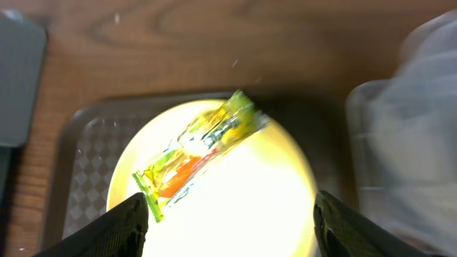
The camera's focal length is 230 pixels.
is the yellow plate seen at (241, 216) left or right of the brown tray seen at (103, 126) in this picture?
a. left
b. right
b
Which way does the yellow plate seen at (241, 216) have to go in the picture to reach the brown tray seen at (103, 126)? Up or down?
a. up
b. down
a
